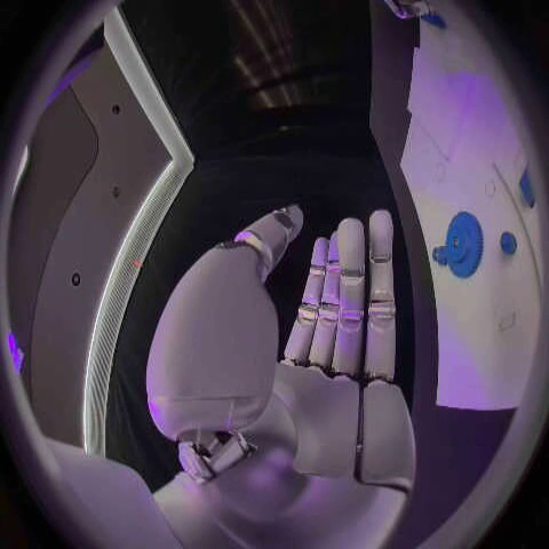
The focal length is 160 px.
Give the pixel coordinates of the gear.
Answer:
(462, 243)

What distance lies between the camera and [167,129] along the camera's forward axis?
999mm

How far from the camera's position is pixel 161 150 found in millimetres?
1051

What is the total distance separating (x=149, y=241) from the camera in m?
0.985

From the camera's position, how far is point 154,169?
103.9 centimetres

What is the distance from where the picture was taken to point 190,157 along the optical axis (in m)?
1.234
